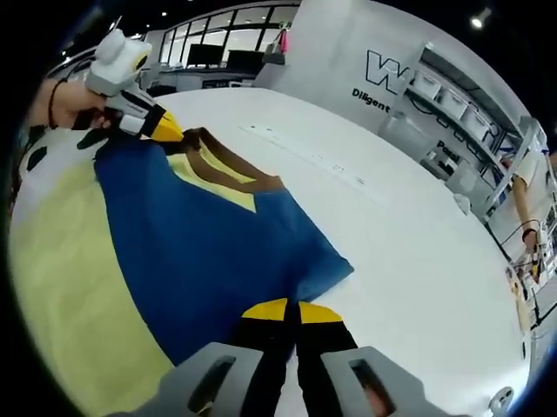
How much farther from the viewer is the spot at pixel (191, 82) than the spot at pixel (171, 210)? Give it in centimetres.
130.0 cm
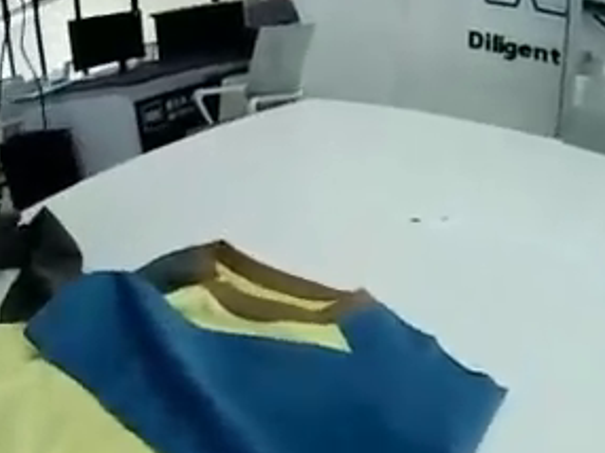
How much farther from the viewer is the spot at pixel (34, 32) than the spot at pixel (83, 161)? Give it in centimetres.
218.2 cm
